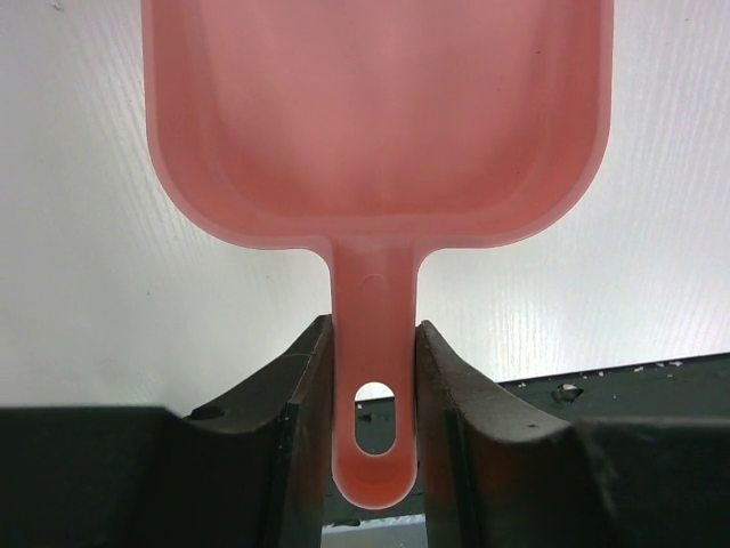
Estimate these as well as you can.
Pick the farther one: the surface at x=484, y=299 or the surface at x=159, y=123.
The surface at x=484, y=299.
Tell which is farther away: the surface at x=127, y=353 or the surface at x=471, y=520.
The surface at x=127, y=353.
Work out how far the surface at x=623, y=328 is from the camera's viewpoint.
251 mm.
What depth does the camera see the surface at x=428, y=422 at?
90 mm.
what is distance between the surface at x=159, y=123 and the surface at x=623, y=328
250 mm.
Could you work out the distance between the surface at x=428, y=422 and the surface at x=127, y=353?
214 mm.
